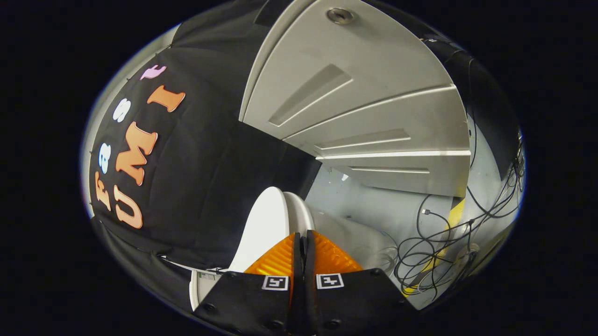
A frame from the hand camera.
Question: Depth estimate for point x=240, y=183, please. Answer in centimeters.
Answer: 81.0 centimeters.

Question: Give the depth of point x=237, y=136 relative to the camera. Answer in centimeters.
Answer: 73.9 centimeters.

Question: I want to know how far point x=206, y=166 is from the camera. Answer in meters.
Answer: 0.692 meters.

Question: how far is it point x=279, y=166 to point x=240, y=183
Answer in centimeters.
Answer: 25.3 centimeters.

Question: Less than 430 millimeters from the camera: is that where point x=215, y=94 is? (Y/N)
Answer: N.

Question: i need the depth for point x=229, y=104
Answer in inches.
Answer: 26.2 inches.

